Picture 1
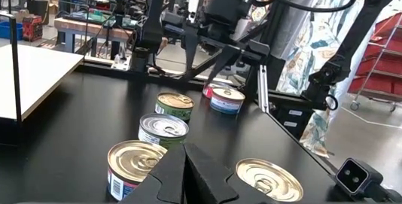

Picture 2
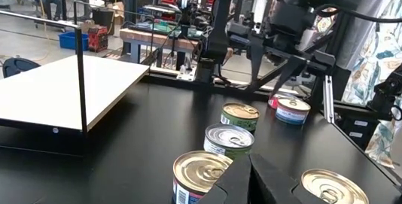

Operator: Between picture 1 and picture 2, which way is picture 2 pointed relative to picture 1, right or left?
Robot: Left
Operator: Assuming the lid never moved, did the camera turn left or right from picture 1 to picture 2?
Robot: Left
